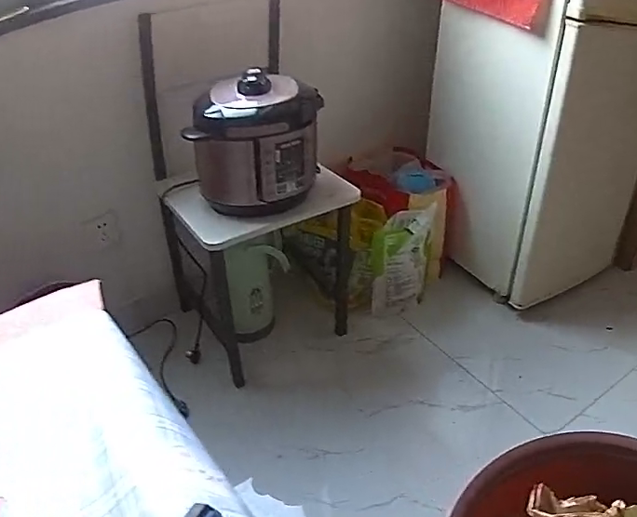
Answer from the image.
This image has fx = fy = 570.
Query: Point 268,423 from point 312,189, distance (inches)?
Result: roughly 21.7 inches
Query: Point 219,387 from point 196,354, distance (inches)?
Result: roughly 5.2 inches
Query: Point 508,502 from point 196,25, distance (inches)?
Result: roughly 50.0 inches
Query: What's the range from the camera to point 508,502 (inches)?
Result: It's 15.6 inches away.
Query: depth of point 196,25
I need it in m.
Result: I'd estimate 1.305 metres.
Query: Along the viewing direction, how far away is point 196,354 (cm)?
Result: I'd say 149.9 centimetres.
